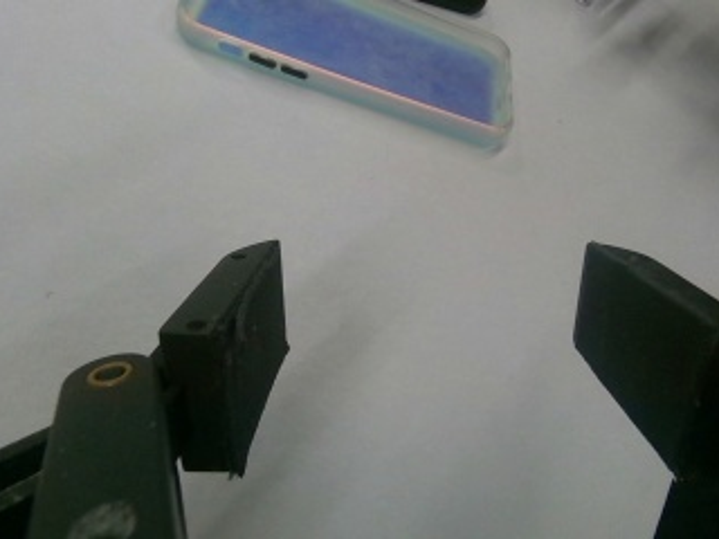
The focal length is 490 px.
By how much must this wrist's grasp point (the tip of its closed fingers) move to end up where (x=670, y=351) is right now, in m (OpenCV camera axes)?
(0.035, 0.011, -0.035)

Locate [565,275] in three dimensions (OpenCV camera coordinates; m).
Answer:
(0.085, 0.002, 0.198)

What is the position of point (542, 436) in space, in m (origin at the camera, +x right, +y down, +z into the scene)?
(0.062, 0.057, 0.162)

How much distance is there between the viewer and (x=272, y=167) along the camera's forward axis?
0.182 meters

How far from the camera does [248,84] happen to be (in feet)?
0.645

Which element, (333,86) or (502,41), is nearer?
(333,86)

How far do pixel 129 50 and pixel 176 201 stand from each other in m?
0.070

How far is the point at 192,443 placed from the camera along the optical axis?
7.4 centimetres

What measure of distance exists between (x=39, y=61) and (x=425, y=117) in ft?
0.484

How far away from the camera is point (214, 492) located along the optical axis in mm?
128

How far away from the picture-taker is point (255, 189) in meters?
0.174

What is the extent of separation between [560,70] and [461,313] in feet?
0.572

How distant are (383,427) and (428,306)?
4.6 centimetres

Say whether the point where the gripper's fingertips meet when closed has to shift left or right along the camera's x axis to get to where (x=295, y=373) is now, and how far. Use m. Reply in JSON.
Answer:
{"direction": "left", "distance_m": 0.034}

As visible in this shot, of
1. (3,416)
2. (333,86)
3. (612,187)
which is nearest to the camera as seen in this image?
(3,416)

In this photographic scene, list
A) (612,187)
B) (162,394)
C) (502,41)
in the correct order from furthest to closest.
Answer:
(502,41)
(612,187)
(162,394)

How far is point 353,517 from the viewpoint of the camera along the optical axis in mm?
134

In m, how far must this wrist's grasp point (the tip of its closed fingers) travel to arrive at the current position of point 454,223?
0.089

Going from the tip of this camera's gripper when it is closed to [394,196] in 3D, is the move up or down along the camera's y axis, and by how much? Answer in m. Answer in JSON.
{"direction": "up", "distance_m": 0.031}

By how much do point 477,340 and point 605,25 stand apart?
0.839ft

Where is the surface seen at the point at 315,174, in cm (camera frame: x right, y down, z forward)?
(-1.6, -3.6, 18.6)

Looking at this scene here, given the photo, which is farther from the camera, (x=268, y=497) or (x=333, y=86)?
(x=333, y=86)

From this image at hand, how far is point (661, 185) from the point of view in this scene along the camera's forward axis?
0.246 metres

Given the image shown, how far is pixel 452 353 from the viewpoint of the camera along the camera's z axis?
6.57 inches

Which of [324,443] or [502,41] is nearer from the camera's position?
[324,443]

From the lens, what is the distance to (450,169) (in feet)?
0.678

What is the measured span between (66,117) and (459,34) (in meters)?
0.189
